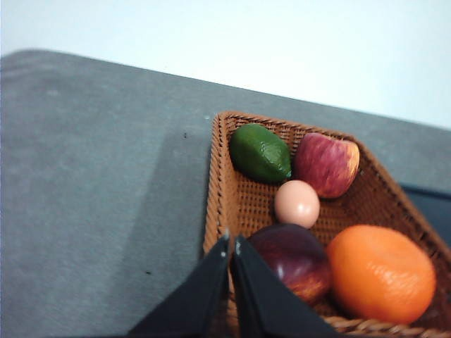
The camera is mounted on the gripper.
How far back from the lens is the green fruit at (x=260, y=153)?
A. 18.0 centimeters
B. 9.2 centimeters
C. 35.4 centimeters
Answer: C.
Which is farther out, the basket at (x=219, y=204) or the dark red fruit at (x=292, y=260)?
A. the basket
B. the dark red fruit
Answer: A.
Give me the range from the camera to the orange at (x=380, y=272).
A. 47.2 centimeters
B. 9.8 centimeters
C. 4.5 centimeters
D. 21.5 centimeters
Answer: D.
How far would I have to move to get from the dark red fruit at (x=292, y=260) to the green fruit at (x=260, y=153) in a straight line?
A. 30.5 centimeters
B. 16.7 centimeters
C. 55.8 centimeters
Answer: B.
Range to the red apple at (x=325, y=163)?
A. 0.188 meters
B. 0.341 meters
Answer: B.
